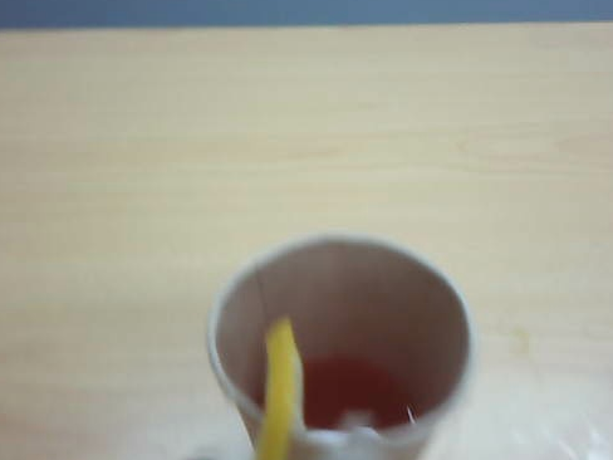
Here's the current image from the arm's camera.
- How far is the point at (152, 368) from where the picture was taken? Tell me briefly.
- The range from the camera to the point at (152, 368) is 25.8cm.
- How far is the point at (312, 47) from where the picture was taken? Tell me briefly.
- The range from the camera to the point at (312, 47) is 49.2cm.
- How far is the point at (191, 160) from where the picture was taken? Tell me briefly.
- The range from the camera to the point at (191, 160) is 37.6cm.
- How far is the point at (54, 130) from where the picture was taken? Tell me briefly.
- The range from the camera to the point at (54, 130) is 40.1cm.
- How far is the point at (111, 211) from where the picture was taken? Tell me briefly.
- The range from the camera to the point at (111, 211) is 33.8cm.
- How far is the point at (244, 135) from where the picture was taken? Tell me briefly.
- The range from the camera to the point at (244, 135) is 39.7cm.
